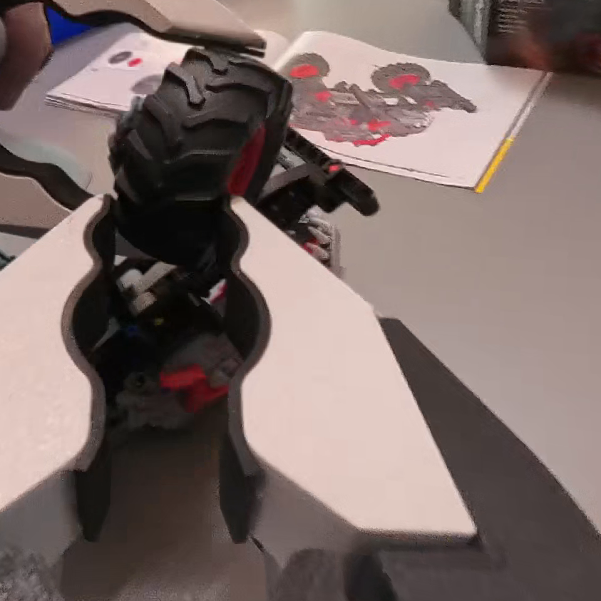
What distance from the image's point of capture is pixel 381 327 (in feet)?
0.32

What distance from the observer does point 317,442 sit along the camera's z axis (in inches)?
3.03

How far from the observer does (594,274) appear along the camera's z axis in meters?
0.31

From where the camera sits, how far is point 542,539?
0.07 m

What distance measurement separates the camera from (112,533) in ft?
0.80

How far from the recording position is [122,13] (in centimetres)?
13.5

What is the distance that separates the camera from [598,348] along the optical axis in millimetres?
283

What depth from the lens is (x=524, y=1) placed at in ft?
1.26
